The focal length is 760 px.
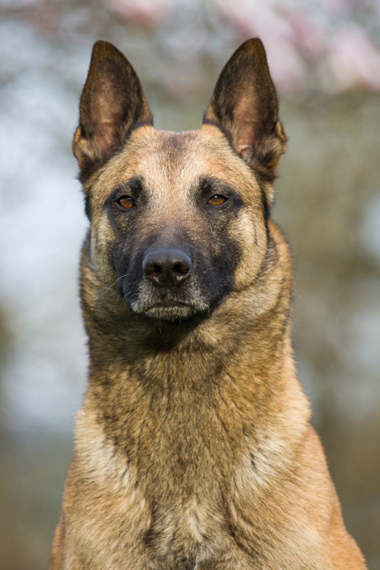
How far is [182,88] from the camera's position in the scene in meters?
9.66

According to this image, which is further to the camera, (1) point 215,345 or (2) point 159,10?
(2) point 159,10

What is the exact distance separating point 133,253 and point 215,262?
428mm

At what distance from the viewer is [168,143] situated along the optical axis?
14.4 feet

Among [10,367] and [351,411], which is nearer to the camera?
[10,367]

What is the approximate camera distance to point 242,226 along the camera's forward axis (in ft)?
13.6

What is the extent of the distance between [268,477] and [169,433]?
529mm

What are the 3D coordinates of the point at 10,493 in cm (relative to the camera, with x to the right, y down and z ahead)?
(-292, 339, 1228)

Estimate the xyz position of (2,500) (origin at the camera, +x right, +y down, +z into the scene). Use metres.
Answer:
(-2.79, 3.21, 11.25)

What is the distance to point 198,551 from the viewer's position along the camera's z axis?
11.3 ft

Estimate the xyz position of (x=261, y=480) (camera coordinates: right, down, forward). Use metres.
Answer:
(0.34, 0.94, 3.62)

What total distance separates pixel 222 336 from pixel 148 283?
0.53 m

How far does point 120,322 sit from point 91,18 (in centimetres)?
506

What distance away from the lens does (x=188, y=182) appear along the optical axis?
4.16 meters

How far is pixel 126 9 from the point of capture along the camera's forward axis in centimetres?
789

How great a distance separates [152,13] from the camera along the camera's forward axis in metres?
7.95

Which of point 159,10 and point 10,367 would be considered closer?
point 159,10

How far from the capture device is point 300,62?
853cm

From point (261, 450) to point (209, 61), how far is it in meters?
6.80

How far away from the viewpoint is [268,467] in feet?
12.0

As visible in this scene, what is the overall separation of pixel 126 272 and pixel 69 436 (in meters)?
9.75

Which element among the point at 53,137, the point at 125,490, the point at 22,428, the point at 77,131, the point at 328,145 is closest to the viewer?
the point at 125,490

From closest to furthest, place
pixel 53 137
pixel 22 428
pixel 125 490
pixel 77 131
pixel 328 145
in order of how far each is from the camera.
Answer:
pixel 125 490, pixel 77 131, pixel 53 137, pixel 22 428, pixel 328 145
